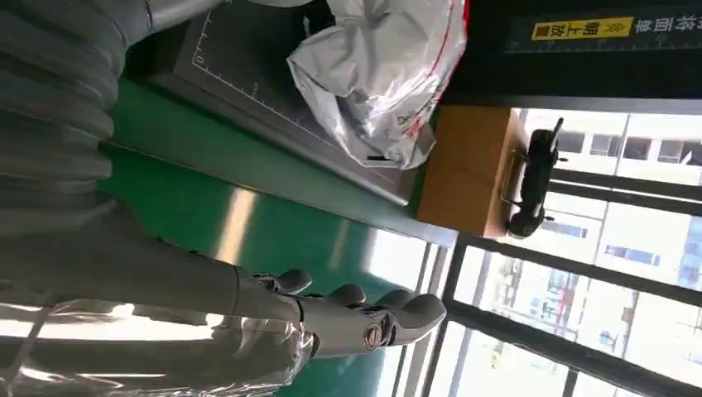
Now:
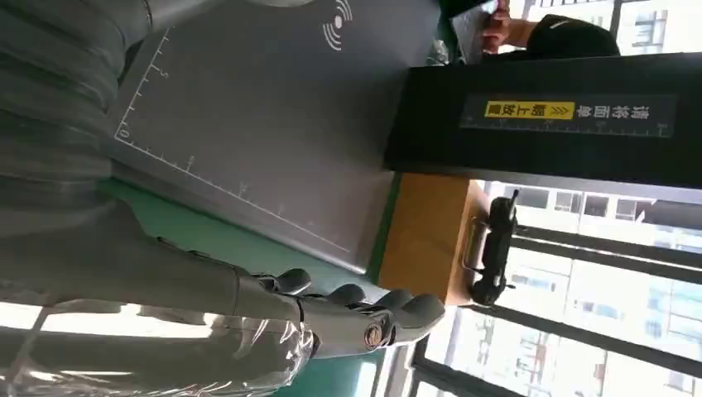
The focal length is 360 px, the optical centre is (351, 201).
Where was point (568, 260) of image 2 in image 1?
[603, 203]
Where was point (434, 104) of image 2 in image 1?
[477, 31]
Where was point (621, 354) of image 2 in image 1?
[654, 294]
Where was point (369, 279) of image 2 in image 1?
[409, 213]
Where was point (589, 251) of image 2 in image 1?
[627, 192]
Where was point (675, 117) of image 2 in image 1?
out of view
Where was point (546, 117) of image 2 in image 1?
[600, 36]
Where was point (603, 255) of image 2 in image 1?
[642, 197]
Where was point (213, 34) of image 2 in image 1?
out of view
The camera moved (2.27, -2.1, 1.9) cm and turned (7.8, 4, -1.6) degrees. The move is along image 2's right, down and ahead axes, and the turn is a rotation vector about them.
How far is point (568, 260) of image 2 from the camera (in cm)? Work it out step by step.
In image 1: (603, 203)
Lens distortion: small
Without the rotation = (603, 203) rotated by (-7.8, -4, 1.6) degrees = (569, 258)
Shift in y = 258 − 260 = -2 px, too small to triangulate
Estimated depth ≈ 270.6 cm
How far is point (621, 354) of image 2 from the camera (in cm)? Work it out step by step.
In image 1: (654, 294)
Lens distortion: small
Without the rotation = (654, 294) rotated by (-7.8, -4, 1.6) degrees = (623, 350)
Shift in y = 350 − 354 = -4 px, too small to triangulate
Estimated depth ≈ 235.7 cm
